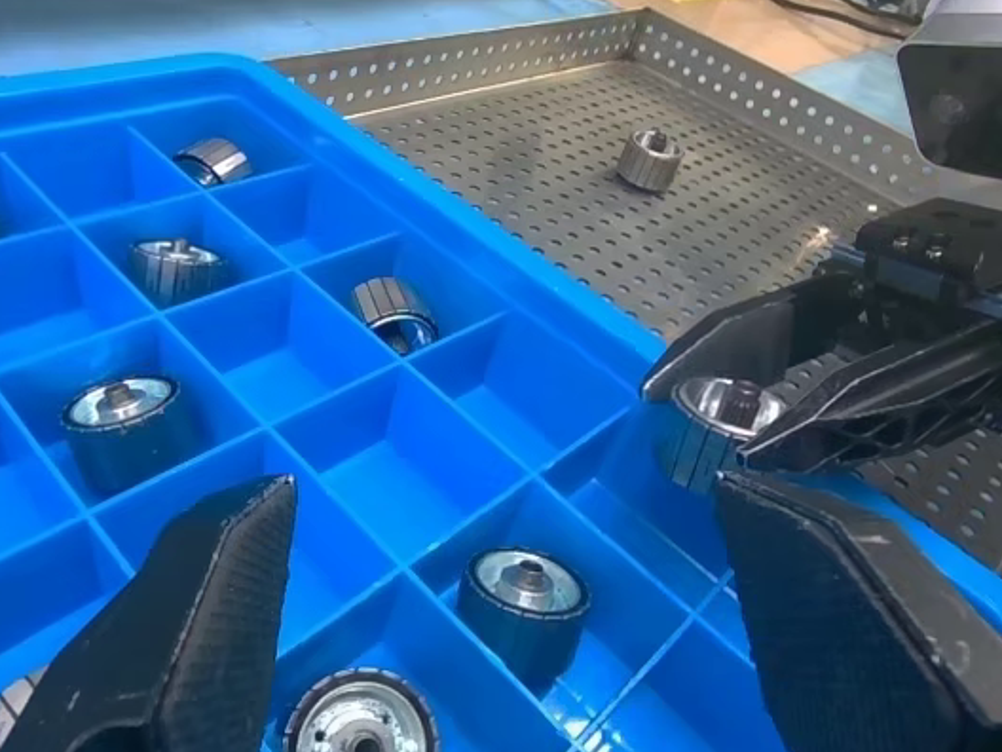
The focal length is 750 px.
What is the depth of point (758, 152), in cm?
52.5
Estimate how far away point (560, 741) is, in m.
0.168
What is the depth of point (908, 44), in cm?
18.4
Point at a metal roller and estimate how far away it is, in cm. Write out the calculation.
Pixel: (648, 162)
Opposite edges: (637, 186), (664, 133)
Apparent span = sqrt((664 - 637)^2 + (186 - 133)^2) = 59 px
True span ≈ 3.6 cm
Depth = focal length * true span / apparent span = 750 * 3.6 / 59 = 45.8 cm
